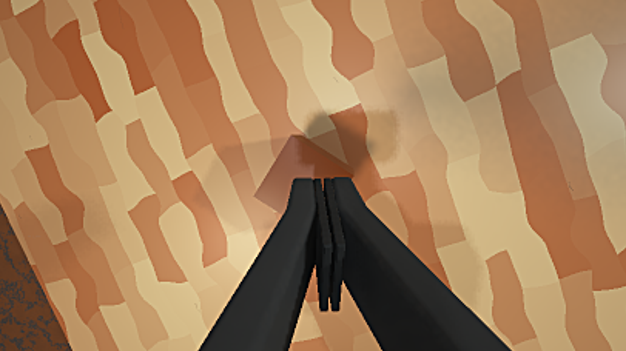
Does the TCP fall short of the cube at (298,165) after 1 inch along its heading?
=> Yes.
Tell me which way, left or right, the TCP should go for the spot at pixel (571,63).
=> right
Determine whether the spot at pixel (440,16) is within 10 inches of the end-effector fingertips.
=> Yes.
